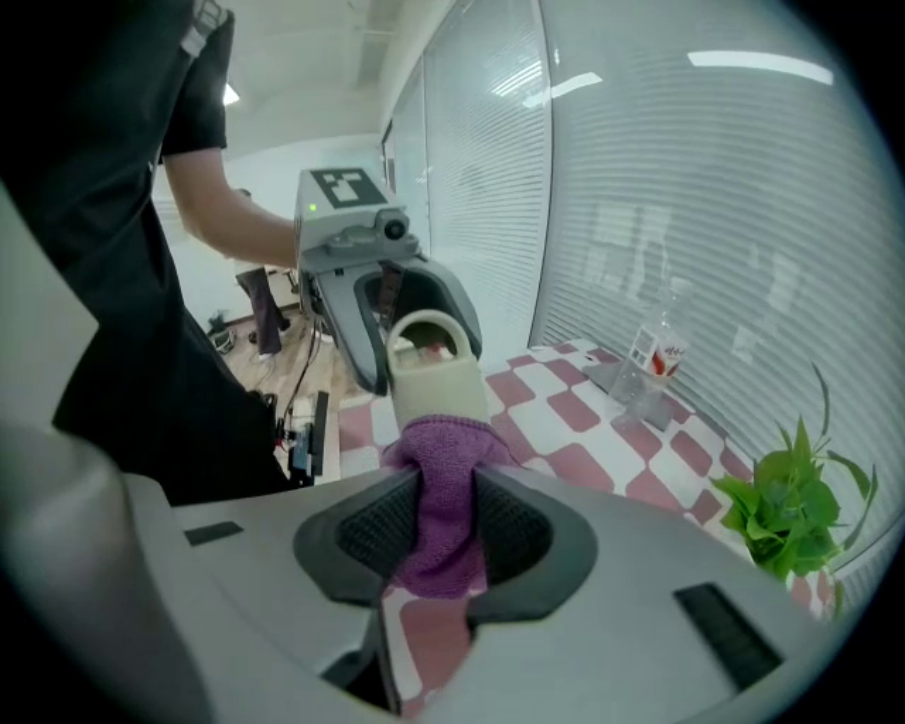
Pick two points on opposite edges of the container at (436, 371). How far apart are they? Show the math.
True size ~ 4.9 cm
Edges: (390, 373), (479, 363)
Size in pixels = sqrt((479 - 390)**2 + (373 - 363)**2) = 90 px
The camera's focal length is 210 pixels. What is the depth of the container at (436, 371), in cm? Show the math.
Depth = focal length * true size / size in pixels = 210 * 4.9 / 90 = 11.4 cm
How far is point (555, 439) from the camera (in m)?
0.275
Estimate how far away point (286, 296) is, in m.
2.460
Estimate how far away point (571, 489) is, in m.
0.066
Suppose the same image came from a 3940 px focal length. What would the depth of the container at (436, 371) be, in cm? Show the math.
Depth = focal length * true size / size in pixels = 3940 * 4.9 / 90 = 214.5 cm
